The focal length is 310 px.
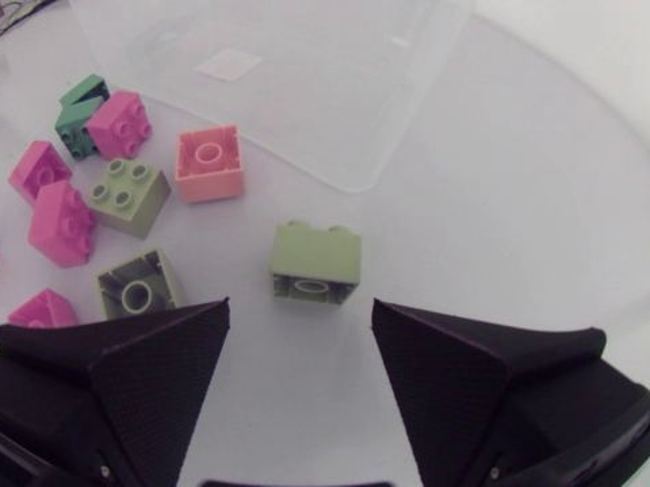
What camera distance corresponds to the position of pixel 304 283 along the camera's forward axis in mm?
117

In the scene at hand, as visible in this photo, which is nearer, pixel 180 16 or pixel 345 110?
pixel 345 110

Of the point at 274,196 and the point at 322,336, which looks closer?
the point at 322,336

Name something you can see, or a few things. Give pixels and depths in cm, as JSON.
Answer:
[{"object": "pale green brick", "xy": [317, 260], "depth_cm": 10.7}]

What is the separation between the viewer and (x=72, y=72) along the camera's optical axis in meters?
0.19

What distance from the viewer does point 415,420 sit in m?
0.08

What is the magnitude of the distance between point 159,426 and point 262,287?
8.0 centimetres

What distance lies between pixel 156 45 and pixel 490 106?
0.32 meters

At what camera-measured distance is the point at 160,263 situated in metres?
0.11

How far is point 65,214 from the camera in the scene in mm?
103

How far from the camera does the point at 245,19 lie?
245 mm

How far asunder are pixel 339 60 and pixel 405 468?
274 mm

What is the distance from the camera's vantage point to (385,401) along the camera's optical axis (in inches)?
4.58

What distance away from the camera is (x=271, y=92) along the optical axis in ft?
0.62

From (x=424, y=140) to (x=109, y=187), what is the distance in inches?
7.41

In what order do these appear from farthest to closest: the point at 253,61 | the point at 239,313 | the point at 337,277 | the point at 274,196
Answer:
the point at 253,61, the point at 274,196, the point at 239,313, the point at 337,277

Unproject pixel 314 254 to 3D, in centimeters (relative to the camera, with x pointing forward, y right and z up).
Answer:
(10.7, -0.4, -0.4)

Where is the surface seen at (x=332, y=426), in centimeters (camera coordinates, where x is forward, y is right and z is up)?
(10.9, 0.4, -7.4)
